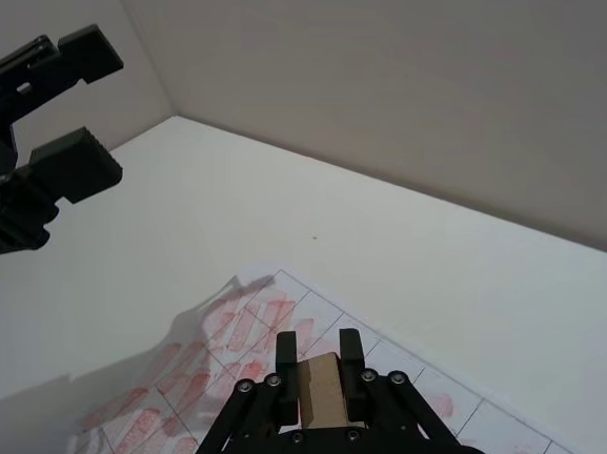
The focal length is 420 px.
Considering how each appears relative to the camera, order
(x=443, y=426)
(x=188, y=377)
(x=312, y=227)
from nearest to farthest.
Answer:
(x=443, y=426), (x=188, y=377), (x=312, y=227)

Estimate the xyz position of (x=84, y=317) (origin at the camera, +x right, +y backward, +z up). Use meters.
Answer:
(-0.188, -0.353, -0.078)

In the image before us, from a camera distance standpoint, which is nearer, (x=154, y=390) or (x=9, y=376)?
(x=154, y=390)

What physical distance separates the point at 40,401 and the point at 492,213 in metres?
0.360

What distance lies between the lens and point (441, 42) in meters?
0.251

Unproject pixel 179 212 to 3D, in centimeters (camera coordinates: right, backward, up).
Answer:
(-12.4, -41.4, 1.4)

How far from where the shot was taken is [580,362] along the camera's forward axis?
193 mm

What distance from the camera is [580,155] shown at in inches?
8.95

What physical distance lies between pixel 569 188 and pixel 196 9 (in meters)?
0.387

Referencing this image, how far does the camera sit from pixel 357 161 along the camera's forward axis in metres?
0.380

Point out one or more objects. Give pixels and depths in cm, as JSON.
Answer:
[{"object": "paper", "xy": [255, 321], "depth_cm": 28.2}, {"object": "stamp", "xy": [323, 389], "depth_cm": 14.6}]

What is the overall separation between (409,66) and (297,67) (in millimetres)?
124

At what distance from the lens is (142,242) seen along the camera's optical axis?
400 millimetres

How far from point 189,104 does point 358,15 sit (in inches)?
14.30

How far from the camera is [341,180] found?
0.369 m

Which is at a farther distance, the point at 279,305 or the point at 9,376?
the point at 9,376

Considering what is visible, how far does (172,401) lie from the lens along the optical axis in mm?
260

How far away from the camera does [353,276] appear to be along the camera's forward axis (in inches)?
11.03
